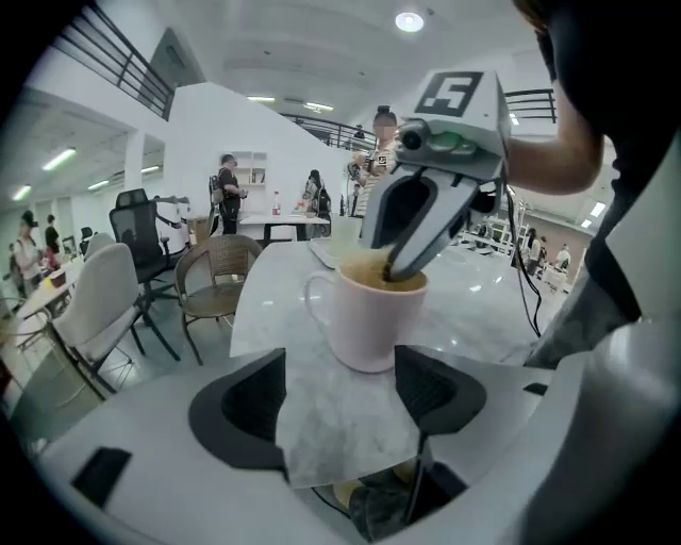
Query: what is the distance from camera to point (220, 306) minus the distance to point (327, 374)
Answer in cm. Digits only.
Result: 56.1
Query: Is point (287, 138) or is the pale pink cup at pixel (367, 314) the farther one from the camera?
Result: point (287, 138)
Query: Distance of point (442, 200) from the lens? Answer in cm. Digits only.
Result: 10.4
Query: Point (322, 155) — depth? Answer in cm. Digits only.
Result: 301.5
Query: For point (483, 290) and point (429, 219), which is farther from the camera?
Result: point (483, 290)
